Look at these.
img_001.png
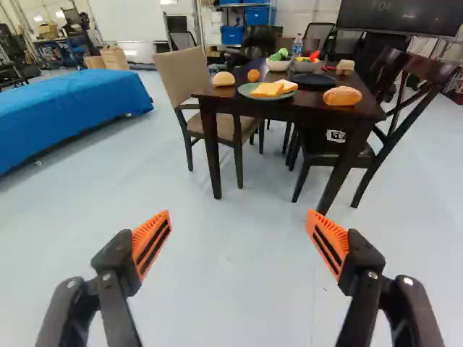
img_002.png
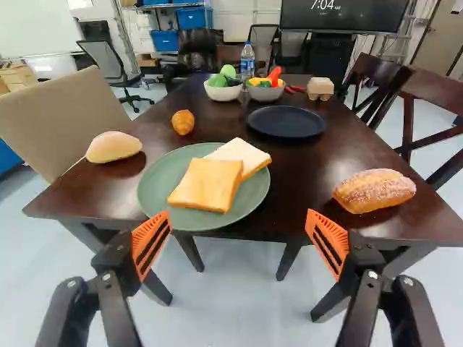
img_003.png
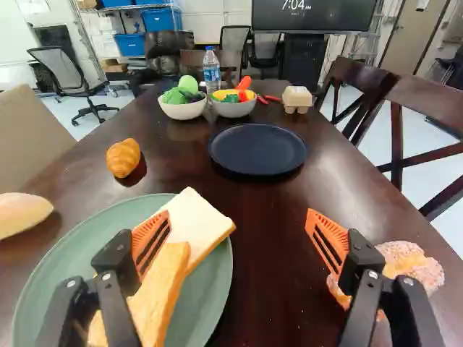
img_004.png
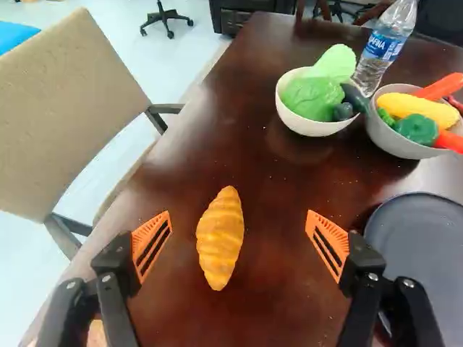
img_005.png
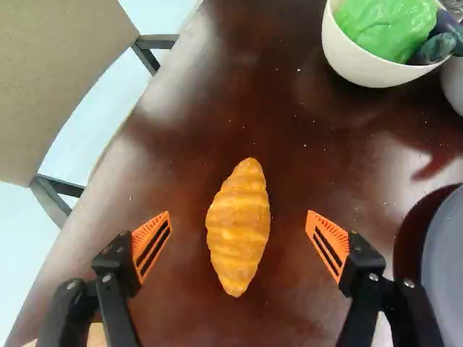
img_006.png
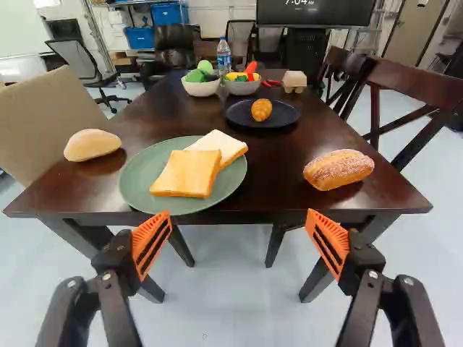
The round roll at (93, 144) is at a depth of 368 millimetres.
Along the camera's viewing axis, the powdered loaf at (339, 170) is 300 millimetres out.
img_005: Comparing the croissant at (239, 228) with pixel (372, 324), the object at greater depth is the croissant at (239, 228).
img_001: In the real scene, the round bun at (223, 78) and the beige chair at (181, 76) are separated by 412 millimetres, point to point.
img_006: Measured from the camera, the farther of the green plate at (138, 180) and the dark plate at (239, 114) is the dark plate.
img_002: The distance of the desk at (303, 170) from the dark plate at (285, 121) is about 250 millimetres.
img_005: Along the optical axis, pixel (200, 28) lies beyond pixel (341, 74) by 39 millimetres.
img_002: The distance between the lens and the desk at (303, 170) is 376 millimetres.
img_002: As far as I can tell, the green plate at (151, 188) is 312 millimetres from the camera.
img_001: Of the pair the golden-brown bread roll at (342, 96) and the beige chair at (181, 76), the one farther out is the beige chair.
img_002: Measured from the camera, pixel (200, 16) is 2448 millimetres away.
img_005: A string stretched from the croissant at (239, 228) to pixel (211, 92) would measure 197 millimetres.
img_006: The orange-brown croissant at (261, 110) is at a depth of 531 millimetres.
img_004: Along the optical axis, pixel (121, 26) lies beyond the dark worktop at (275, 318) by 1902 millimetres.
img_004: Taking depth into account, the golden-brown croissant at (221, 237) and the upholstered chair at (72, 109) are 555 millimetres apart.
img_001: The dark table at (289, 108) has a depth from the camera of 666 millimetres.
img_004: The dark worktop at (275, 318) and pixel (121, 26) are 3246 millimetres apart.
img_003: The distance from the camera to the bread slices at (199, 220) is 244 millimetres.
